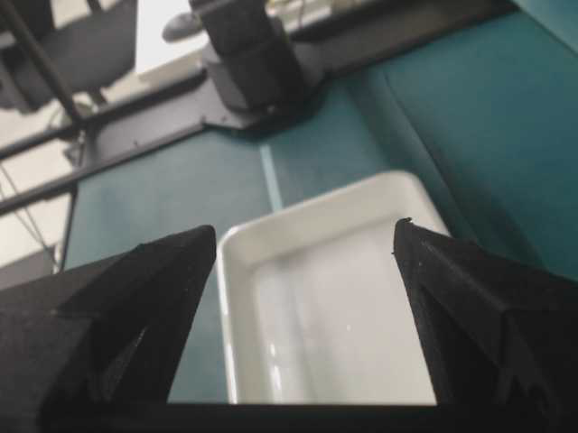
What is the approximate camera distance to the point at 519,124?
63.5 cm

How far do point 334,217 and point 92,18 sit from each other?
177.3cm

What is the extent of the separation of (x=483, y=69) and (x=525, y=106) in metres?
0.095

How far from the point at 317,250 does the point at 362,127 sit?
0.644 feet

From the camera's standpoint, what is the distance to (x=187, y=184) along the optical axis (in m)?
0.759

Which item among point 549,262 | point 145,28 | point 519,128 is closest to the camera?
point 549,262

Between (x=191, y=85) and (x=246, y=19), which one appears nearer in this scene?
(x=246, y=19)

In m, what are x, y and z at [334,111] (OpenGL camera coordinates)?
(0.064, 0.148, -0.762)

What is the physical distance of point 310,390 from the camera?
0.495 m

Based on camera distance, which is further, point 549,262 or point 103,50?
point 103,50

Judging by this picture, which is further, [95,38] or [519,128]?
[95,38]

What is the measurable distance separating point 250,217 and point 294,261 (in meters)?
0.097

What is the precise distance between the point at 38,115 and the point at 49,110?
42 millimetres

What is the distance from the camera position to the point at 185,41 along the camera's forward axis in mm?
1169

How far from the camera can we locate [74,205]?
82.1 cm

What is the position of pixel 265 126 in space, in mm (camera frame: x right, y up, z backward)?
(-27, 132, -789)

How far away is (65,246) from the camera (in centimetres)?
75.1

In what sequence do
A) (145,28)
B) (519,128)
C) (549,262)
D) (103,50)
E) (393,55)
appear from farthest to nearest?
1. (103,50)
2. (145,28)
3. (393,55)
4. (519,128)
5. (549,262)

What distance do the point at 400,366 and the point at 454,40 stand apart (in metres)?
0.491

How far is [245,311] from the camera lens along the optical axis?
22.52 inches

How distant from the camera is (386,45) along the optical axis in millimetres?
830

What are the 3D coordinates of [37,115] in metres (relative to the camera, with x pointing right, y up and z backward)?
(-0.790, 0.348, -1.870)

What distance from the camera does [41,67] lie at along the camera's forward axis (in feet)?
3.021
